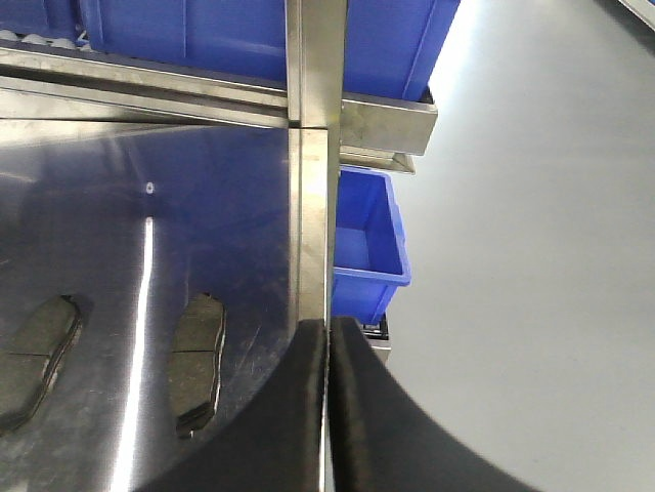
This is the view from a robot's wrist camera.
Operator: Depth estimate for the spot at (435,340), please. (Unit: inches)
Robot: 53.8
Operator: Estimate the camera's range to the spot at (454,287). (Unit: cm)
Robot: 151.3
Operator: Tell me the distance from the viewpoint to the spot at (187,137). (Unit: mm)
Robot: 583
